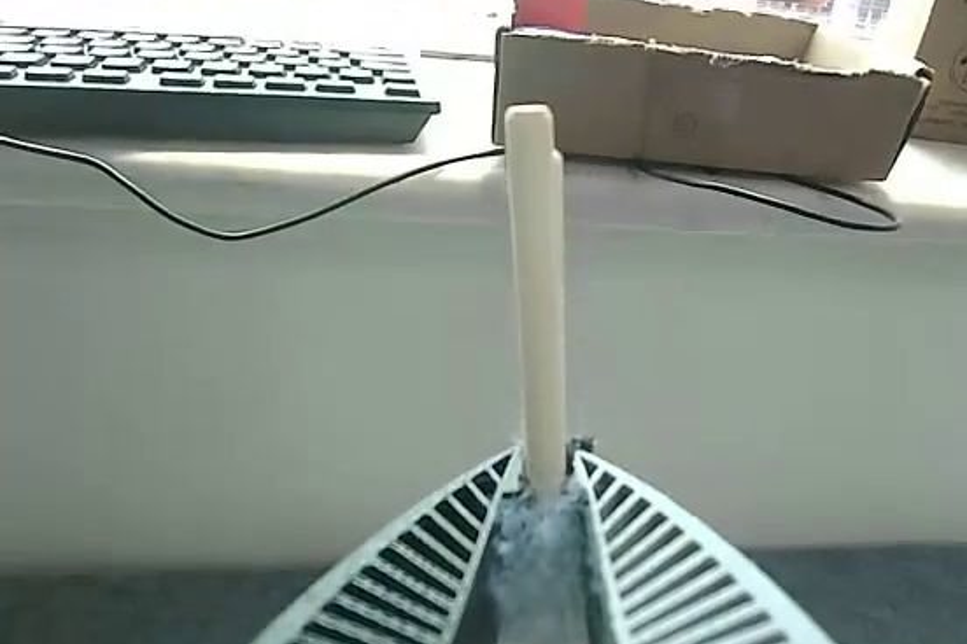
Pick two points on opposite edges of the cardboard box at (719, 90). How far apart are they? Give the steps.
True span ~ 18.9 cm
Edges: (496, 57), (914, 120)
Span in pixels = sqrt((914 - 496)**2 + (120 - 57)**2) = 423 px
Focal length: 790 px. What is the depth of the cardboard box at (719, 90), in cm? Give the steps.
Depth = focal length * true span / span in pixels = 790 * 18.9 / 423 = 35.3 cm
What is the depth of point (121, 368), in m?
0.409
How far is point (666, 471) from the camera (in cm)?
49.3
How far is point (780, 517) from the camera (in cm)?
52.6
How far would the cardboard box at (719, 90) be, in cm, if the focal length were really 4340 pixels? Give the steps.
Depth = focal length * true span / span in pixels = 4340 * 18.9 / 423 = 193.9 cm
